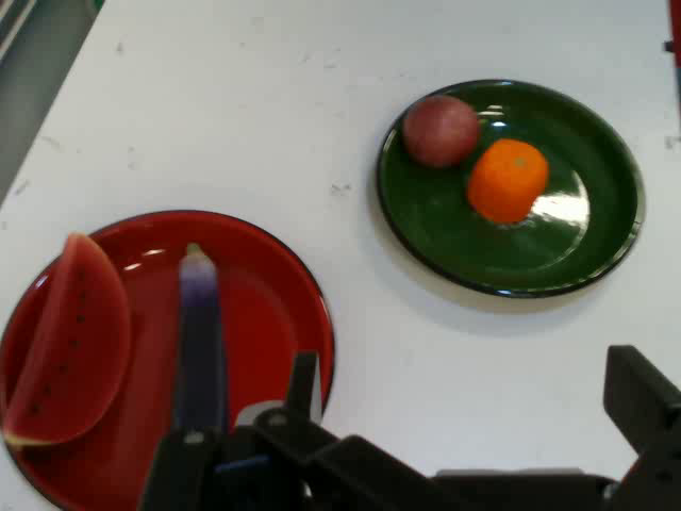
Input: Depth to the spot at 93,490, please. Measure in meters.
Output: That's 0.437 m.
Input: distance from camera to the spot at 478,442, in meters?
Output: Approximately 0.462 m.
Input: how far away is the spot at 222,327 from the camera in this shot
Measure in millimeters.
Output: About 473 mm from the camera.
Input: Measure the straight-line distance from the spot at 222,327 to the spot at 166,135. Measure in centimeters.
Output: Around 22.2 cm, point to point.
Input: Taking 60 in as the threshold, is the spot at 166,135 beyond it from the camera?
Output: no
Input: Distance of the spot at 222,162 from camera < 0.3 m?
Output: no
